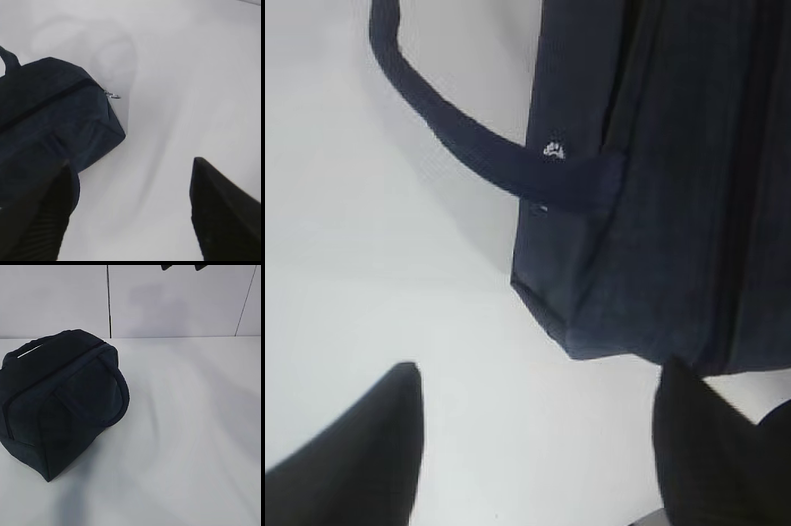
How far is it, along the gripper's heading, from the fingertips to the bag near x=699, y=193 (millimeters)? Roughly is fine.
around 75 mm
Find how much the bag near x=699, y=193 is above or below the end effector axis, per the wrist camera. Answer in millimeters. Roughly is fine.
up by 26 mm
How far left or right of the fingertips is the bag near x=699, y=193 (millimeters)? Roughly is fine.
right by 52 mm
